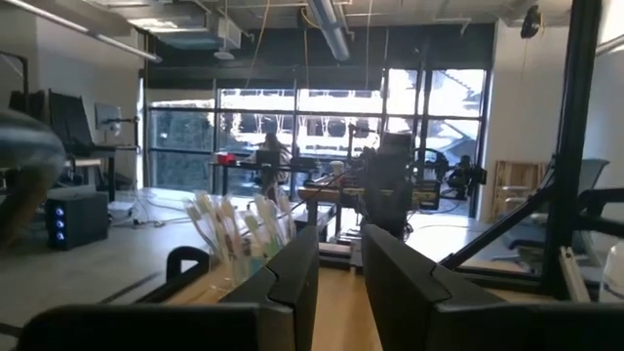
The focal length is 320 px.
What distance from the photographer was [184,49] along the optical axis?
5.085 m

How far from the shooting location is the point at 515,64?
13.604 ft

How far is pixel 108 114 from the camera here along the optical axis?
3908mm

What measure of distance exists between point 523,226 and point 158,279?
2.911m

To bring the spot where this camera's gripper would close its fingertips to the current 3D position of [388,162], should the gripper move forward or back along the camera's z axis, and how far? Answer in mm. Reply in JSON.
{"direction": "forward", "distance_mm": 512}

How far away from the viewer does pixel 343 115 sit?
14.809ft

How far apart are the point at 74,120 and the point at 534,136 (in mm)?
5761

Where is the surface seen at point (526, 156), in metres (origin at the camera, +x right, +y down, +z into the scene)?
(2.798, -0.290, 4.133)

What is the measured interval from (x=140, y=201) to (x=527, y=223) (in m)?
4.654

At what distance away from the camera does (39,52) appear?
4.000 metres

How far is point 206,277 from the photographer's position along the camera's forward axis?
64.8cm

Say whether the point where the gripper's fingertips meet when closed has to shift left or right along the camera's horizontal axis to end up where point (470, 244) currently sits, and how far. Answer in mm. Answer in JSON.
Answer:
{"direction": "right", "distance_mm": 327}

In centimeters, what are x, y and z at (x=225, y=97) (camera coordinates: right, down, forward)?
(-138.2, -127.4, 493.1)

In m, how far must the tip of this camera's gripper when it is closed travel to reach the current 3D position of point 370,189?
0.522

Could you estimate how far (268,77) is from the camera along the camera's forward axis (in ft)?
15.741

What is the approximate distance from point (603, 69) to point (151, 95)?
6.219m

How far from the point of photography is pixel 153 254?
2.974 meters

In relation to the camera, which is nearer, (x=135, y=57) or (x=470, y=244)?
(x=470, y=244)

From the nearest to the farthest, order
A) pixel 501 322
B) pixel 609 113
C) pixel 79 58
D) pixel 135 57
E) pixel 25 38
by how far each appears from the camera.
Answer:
1. pixel 501 322
2. pixel 609 113
3. pixel 25 38
4. pixel 79 58
5. pixel 135 57

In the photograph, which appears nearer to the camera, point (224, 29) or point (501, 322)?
point (501, 322)

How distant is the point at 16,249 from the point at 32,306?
1386 millimetres

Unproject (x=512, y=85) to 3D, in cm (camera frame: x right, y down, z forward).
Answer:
(262.7, -123.4, 414.5)

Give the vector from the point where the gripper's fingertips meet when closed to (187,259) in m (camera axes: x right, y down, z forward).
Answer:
(-0.292, 0.163, 0.593)

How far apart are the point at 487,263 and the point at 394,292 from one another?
0.864 metres

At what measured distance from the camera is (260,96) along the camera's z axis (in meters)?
4.818

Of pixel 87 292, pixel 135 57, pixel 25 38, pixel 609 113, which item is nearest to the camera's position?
pixel 87 292

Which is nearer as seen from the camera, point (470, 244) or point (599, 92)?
point (470, 244)
